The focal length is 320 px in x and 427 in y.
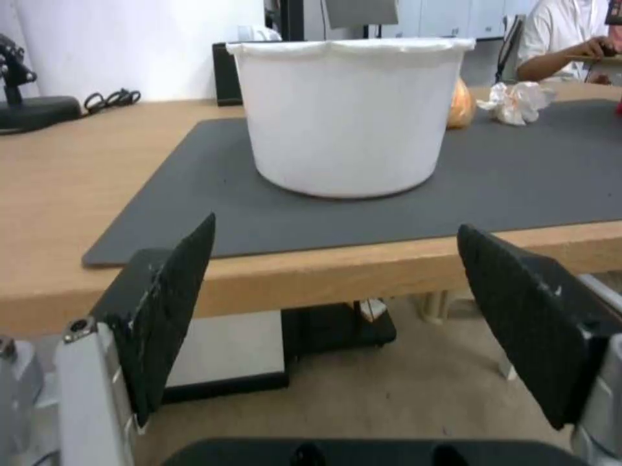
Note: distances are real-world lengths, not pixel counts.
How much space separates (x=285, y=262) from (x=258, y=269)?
0.019 metres

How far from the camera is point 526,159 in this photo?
34.9 centimetres

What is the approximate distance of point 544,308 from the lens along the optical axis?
8.3 cm

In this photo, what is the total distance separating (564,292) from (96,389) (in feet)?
0.371

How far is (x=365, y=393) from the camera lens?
1122 mm

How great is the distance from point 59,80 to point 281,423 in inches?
37.37

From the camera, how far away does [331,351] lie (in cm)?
126.4

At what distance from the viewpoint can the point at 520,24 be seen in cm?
190.6

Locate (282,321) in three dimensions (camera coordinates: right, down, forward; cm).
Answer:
(-9.7, 22.5, 109.6)

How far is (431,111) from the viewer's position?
0.848 ft

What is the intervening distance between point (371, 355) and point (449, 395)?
29.6 cm

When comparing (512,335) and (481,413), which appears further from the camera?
(481,413)

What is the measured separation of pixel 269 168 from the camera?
0.946 feet

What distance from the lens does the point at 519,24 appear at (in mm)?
1911

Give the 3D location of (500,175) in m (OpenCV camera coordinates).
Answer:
(0.191, -0.045, 0.315)

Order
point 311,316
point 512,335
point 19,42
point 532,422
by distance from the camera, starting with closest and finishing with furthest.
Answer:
1. point 512,335
2. point 19,42
3. point 532,422
4. point 311,316

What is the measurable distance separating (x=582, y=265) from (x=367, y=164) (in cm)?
17.6

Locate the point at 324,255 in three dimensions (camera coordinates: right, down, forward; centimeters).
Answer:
(1.1, 1.1, 22.8)

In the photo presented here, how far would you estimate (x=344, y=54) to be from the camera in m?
0.221

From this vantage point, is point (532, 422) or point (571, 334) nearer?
point (571, 334)

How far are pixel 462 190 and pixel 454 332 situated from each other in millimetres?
1194

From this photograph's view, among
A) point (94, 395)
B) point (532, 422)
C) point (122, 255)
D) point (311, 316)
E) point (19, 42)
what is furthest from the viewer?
point (311, 316)

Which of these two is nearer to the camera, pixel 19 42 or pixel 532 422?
pixel 19 42
